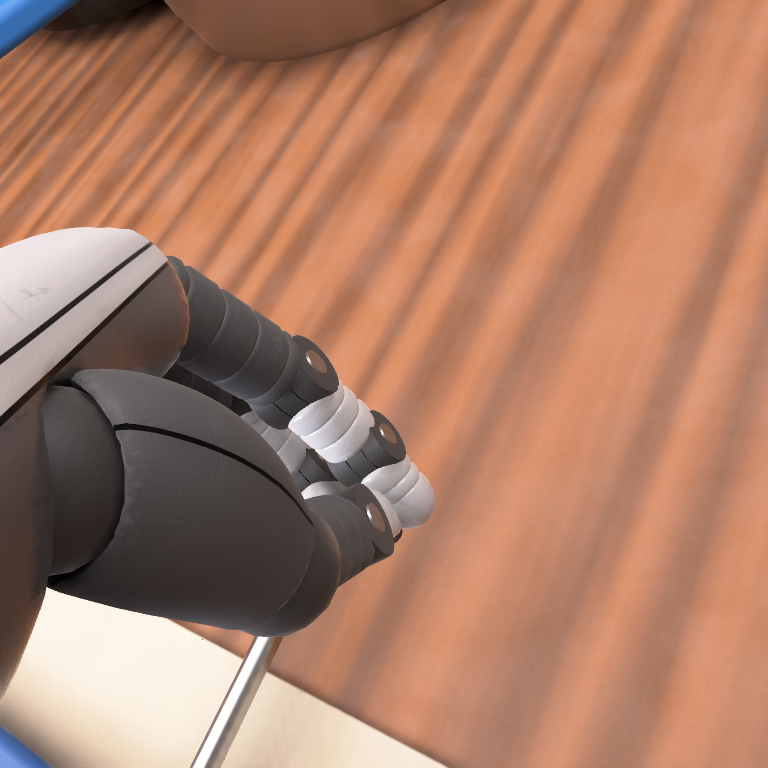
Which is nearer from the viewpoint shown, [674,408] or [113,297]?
[113,297]

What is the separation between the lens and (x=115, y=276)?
0.108 meters

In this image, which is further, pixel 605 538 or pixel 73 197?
pixel 73 197

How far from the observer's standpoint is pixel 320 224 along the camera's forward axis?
18.97 inches

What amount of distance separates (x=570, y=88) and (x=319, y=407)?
373 millimetres

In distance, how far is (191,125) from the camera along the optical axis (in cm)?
62.5

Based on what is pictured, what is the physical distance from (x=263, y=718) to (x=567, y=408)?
7.57 inches

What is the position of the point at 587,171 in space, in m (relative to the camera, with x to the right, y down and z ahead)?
(0.115, -0.120, 0.411)

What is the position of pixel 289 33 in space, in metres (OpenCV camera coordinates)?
(-0.076, -0.282, 0.583)

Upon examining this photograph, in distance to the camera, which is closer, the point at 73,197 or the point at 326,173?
the point at 326,173

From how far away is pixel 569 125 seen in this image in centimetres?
43.7

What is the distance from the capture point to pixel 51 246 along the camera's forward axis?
0.107 m

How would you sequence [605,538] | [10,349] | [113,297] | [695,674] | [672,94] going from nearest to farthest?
[10,349] → [113,297] → [695,674] → [605,538] → [672,94]

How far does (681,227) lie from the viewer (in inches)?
14.36

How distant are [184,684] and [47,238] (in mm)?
279

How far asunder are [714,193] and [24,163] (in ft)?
2.111

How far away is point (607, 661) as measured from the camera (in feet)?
0.897

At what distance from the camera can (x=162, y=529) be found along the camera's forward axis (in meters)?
0.085

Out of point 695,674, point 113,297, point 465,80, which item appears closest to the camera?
point 113,297

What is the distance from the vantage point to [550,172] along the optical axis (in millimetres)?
422

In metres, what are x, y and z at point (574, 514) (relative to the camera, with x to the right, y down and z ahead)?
(0.081, 0.055, 0.308)

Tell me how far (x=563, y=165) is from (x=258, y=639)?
0.305 metres

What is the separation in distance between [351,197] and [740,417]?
0.934 ft
